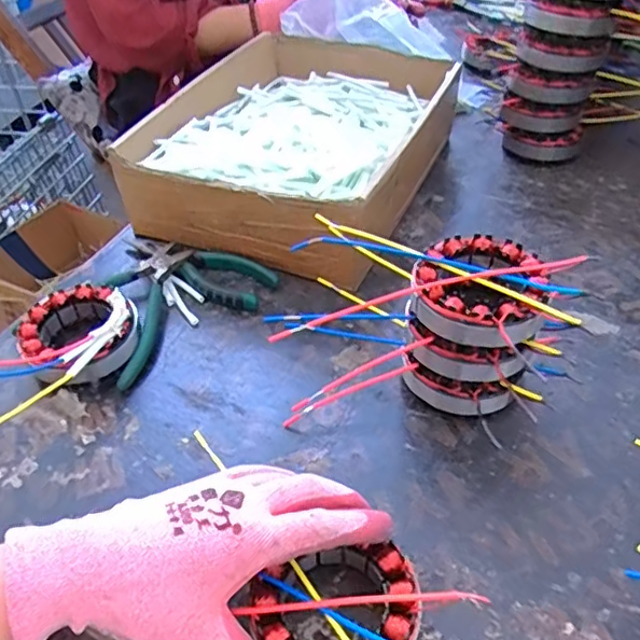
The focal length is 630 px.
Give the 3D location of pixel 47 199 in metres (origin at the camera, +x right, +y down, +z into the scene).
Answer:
(-0.551, -0.243, 1.271)

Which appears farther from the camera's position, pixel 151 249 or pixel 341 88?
pixel 341 88

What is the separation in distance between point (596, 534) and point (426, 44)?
537mm

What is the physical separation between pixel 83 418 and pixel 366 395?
0.667ft

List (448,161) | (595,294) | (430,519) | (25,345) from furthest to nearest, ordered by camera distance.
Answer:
(448,161) → (595,294) → (25,345) → (430,519)

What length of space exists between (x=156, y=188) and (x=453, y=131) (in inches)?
14.69

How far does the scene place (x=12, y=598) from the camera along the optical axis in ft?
0.839

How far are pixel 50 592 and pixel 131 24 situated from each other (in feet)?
2.877

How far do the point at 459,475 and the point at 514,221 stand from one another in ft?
0.995

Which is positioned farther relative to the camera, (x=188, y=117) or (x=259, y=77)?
(x=259, y=77)

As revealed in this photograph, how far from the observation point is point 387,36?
685mm

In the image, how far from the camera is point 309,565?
35.0 cm

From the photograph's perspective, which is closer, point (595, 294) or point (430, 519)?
point (430, 519)

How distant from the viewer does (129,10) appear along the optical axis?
908 mm

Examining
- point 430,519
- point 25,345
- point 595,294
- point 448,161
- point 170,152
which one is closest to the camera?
point 430,519

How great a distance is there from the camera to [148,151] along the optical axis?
22.71 inches

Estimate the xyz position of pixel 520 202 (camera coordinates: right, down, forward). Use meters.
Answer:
(0.204, -0.120, 0.636)

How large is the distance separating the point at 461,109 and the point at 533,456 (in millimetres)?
512

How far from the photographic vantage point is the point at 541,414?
0.435 meters

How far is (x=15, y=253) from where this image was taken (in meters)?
1.076

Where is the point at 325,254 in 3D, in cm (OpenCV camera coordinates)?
(0.5, -5.4, 51.9)

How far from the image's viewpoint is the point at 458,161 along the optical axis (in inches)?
27.46

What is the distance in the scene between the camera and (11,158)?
1.175m
